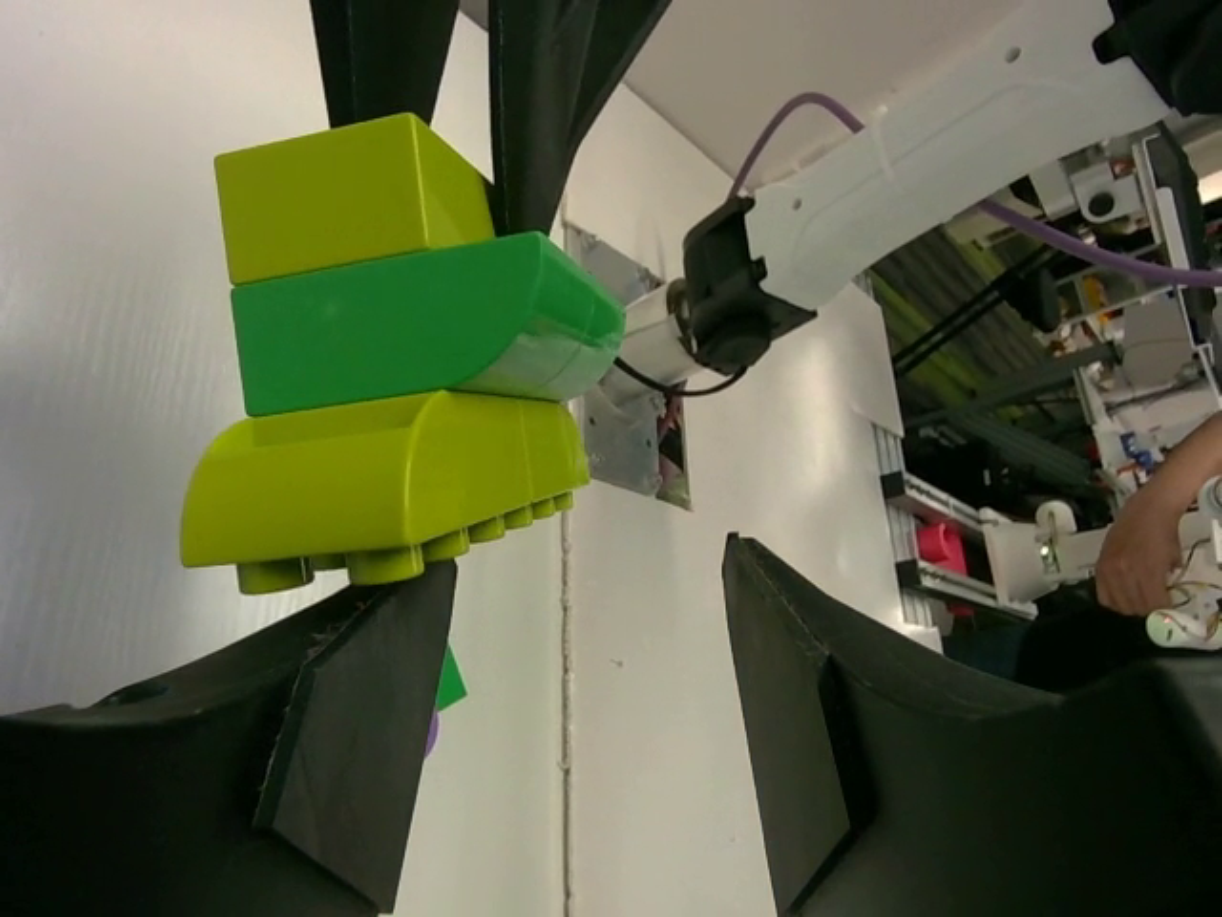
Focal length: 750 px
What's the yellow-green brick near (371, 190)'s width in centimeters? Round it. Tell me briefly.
Looks like 2 centimetres.
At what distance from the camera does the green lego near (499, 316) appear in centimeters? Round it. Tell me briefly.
About 10 centimetres from the camera.
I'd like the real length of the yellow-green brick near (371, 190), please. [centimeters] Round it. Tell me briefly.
It's about 4 centimetres long.
